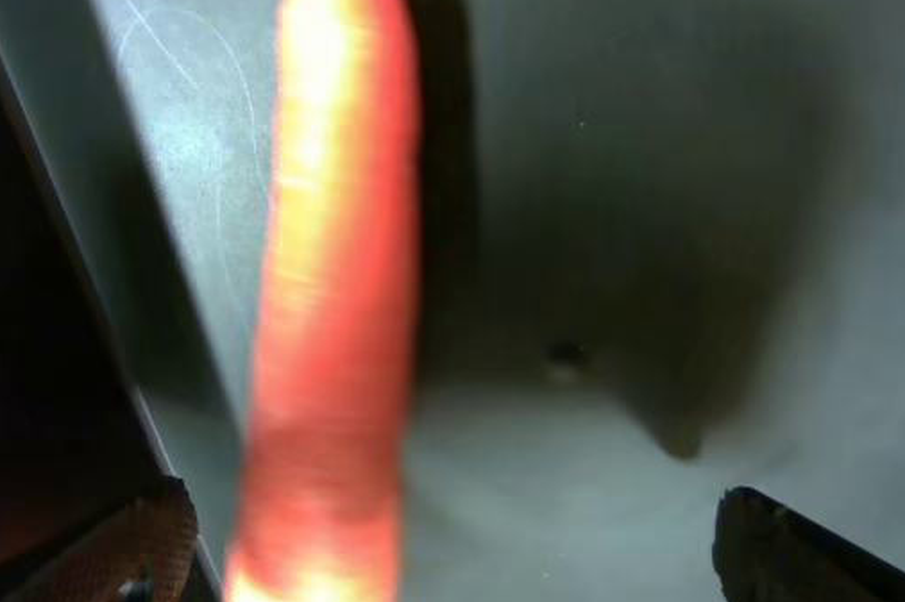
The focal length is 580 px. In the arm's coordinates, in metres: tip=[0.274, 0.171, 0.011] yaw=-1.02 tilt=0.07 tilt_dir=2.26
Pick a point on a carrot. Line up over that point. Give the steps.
Carrot: at (313, 556)
Going straight down, the gripper lands at: (458, 447)
Offset right in the picture ≈ -0.020 m
Offset up in the picture ≈ -0.002 m
Picture right, in the arm's axes = (cos(yaw), sin(yaw)) = (cos(-1.02), sin(-1.02)) = (0.523, -0.852)
Picture up, in the arm's axes = (-sin(yaw), cos(yaw)) = (0.852, 0.523)
Move = offset right × picture right + offset up × picture up = -0.020 × (0.523, -0.852) + (-0.002) × (0.852, 0.523) = (-0.012, 0.016) m
Target = tip + move = (0.274, 0.171) + (-0.012, 0.016) = (0.262, 0.187) m
Distance to move = √((-0.012)² + 0.016²) = 0.02000 m
Already lined up (within 0.02 m)? 0.02000 ≥ 0.02, so no
